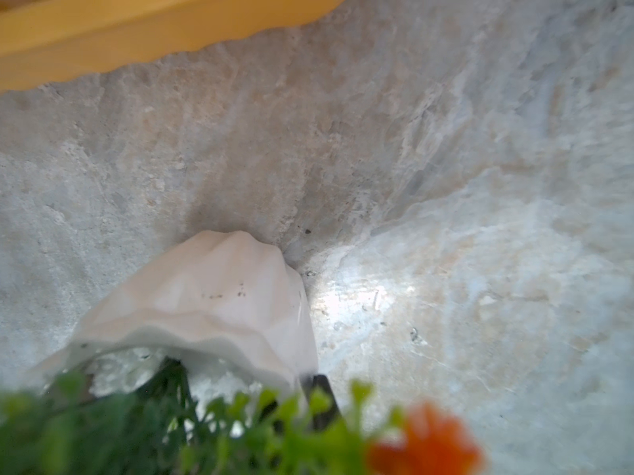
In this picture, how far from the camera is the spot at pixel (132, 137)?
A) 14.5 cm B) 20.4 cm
A
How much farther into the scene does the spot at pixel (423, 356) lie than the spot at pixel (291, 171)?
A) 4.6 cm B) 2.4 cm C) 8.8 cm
B
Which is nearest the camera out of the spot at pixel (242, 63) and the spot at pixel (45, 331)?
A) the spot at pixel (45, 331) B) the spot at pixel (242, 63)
B
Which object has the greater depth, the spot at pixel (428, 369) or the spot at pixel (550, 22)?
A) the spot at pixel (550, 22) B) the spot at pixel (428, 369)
B
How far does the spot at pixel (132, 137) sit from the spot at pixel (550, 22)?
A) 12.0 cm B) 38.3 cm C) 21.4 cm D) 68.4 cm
C
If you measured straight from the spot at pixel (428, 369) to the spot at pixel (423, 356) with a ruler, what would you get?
1.0 cm
